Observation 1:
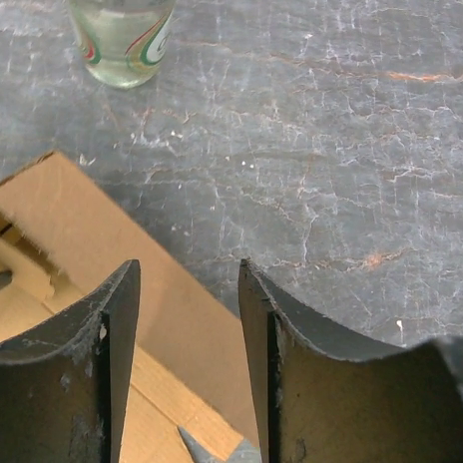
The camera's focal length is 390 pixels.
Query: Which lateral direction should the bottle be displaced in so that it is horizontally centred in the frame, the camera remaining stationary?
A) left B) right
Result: B
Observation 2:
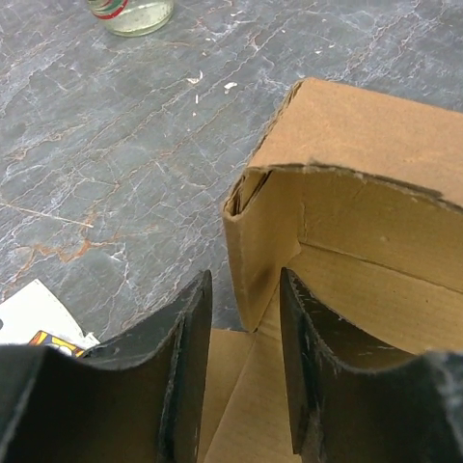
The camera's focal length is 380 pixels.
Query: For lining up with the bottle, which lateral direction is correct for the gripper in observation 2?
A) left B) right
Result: A
